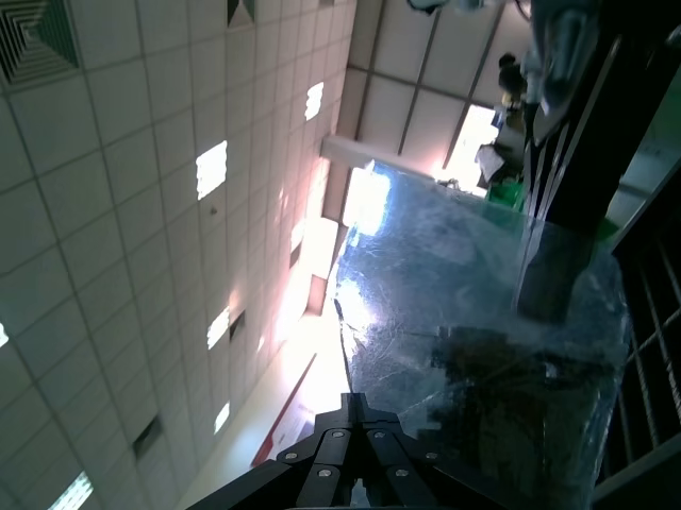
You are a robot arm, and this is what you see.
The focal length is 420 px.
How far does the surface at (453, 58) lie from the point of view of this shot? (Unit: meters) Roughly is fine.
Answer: ~5.0 m
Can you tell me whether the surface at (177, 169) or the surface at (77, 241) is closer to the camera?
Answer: the surface at (77, 241)
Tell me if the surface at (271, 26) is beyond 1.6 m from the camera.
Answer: yes
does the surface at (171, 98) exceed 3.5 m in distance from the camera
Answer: no
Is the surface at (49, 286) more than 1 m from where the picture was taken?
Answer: yes
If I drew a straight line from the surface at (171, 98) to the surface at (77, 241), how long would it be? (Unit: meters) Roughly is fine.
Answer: ~1.1 m
